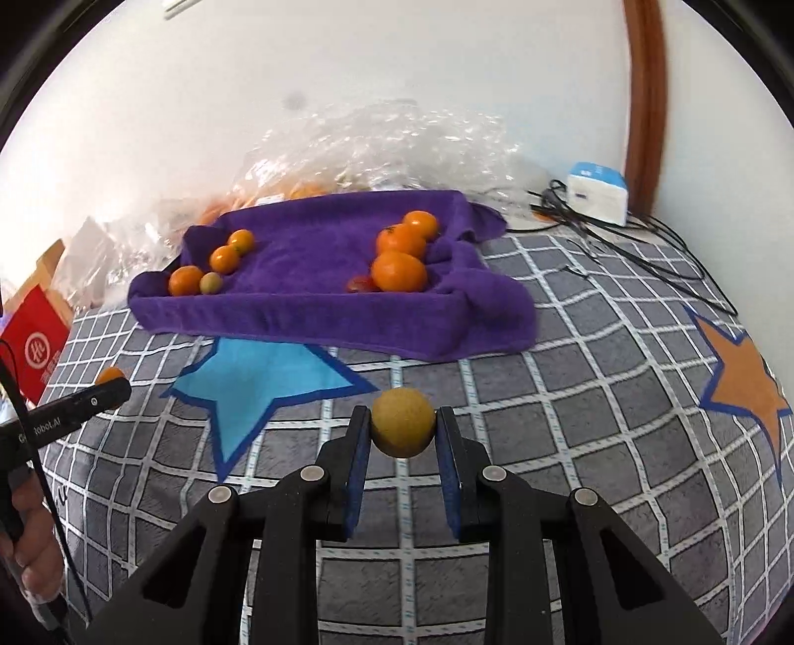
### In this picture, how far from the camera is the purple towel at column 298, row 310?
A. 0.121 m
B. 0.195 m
B. 0.195 m

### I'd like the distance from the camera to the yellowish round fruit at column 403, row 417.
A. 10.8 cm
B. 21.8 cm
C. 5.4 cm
A. 10.8 cm

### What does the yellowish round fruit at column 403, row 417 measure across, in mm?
23 mm

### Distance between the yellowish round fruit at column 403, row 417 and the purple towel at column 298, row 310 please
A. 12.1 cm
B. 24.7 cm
A. 12.1 cm

